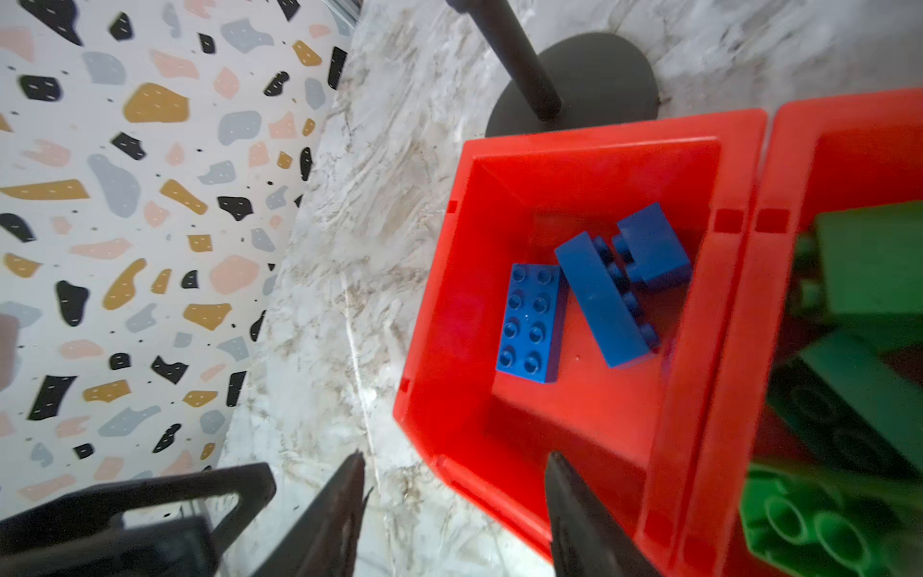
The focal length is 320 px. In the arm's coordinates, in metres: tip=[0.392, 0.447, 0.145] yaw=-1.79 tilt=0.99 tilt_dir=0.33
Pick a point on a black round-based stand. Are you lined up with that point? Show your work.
Black round-based stand: pixel (575, 84)
Where the gripper would land if lowered vertically: (579, 437)
Error right in the image ≈ 0.031 m
Error up in the image ≈ 0.196 m
Image right, in the arm's axes = (cos(yaw), sin(yaw)) = (cos(-1.79), sin(-1.79)) = (-0.217, -0.976)
Image up, in the arm's axes = (-sin(yaw), cos(yaw)) = (0.976, -0.217)
Move = error right × image right + error up × image up = 0.031 × (-0.217, -0.976) + 0.196 × (0.976, -0.217) = (0.185, -0.073) m
Goal = tip + move = (0.392, 0.447) + (0.185, -0.073) = (0.577, 0.374) m
Length of the move = √(0.185² + (-0.073)²) = 0.199 m
Lined up (within 0.02 m)? 0.199 ≥ 0.02, so no
